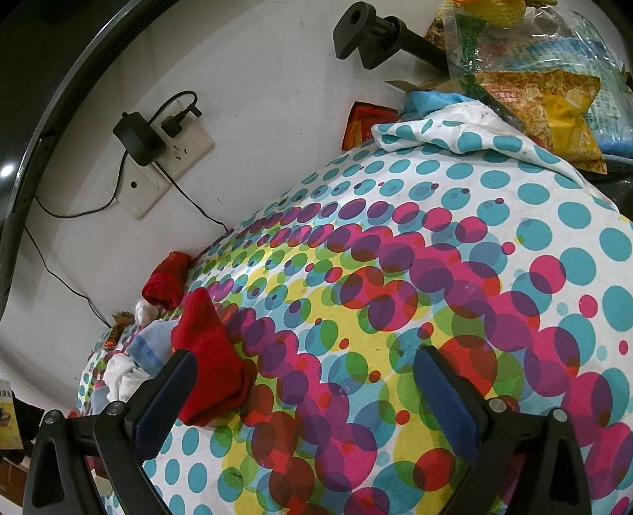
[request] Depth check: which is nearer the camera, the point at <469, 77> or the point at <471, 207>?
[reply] Between the point at <469, 77> and the point at <471, 207>, the one that comes first in depth is the point at <471, 207>.
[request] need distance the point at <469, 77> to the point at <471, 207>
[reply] distance from the point at <469, 77> to the point at <471, 207> is roughly 7.5 in
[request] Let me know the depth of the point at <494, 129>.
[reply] The depth at the point at <494, 129> is 6.6 in.
